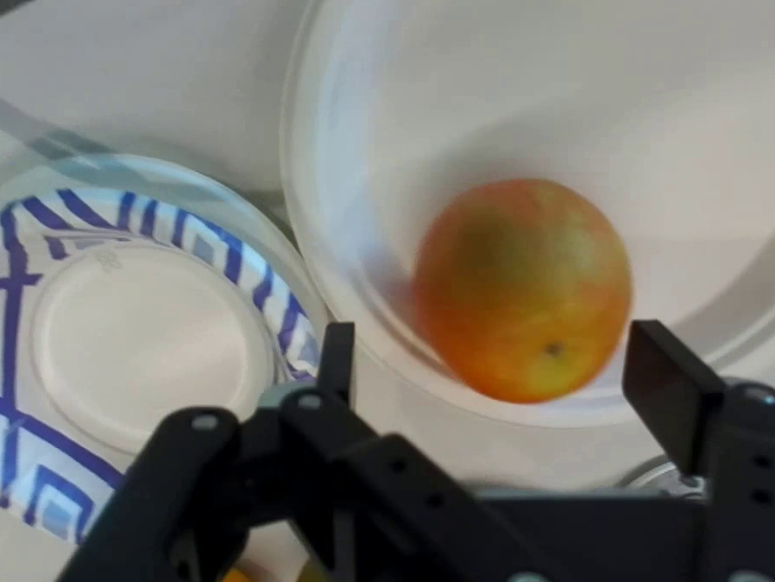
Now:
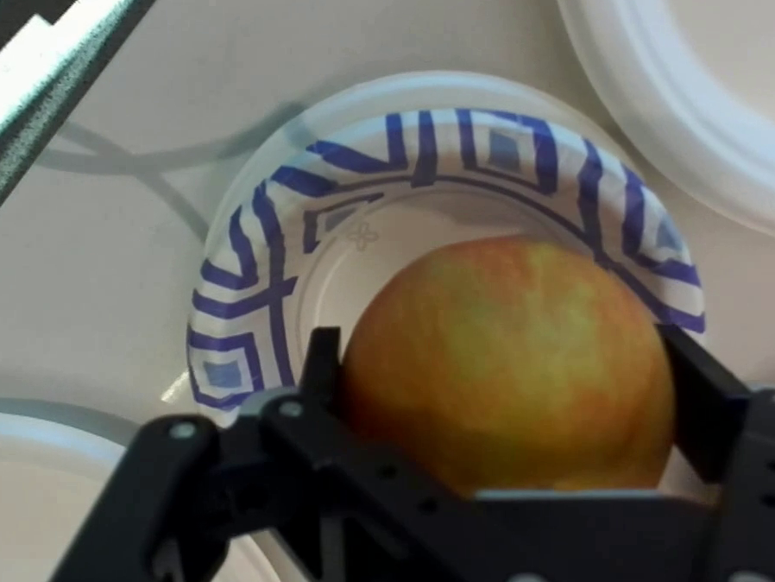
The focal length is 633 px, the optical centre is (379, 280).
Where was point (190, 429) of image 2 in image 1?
on the gripper
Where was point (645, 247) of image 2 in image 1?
[289, 356]
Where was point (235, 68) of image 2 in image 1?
[39, 98]
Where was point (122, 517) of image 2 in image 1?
on the gripper
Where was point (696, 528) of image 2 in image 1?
on the gripper
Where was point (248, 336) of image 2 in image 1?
out of view
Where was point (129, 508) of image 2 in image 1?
on the gripper
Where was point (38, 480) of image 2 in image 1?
out of view
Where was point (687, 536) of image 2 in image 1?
on the gripper
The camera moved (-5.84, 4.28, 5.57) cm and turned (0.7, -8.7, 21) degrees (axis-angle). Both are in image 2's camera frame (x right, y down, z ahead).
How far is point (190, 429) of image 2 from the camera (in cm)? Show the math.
Match in image 1: it moves with the camera, so can't triangulate
Estimated depth: about 11.0 cm
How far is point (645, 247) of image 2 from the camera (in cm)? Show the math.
Match in image 1: (289, 356)
Lens distortion: small
With the camera's turn undone = (289, 356) rotated by (-0.7, 8.7, -21) degrees = (418, 373)
Shift in x = 418 - 645 = -227 px
Pixels from centre = 418 - 379 = 39 px
Depth = (focal length * move right - pixels from centre * move ahead) / shift = (633 * (-5.84) - 39 * 5.57) / (-227) = (-3696.72 - 217.23) / (-227) = -3913.95 / (-227) = 17.2 cm
